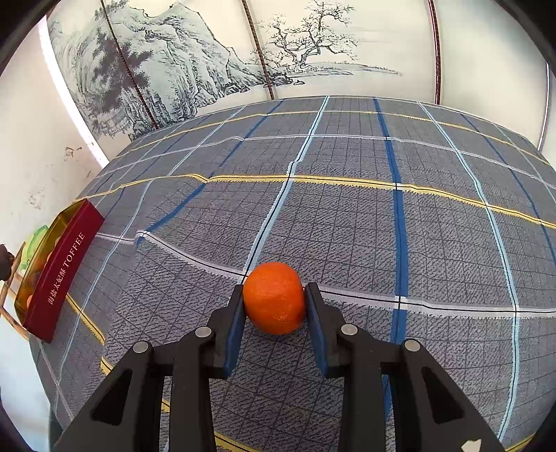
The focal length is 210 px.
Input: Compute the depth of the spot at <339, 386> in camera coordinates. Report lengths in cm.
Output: About 9 cm.
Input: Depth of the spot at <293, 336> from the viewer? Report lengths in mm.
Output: About 113 mm.
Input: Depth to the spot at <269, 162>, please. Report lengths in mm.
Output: About 239 mm.
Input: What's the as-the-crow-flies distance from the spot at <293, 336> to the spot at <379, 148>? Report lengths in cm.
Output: About 22 cm.
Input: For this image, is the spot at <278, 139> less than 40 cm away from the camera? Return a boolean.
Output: True
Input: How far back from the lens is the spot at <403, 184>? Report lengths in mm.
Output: About 170 mm.
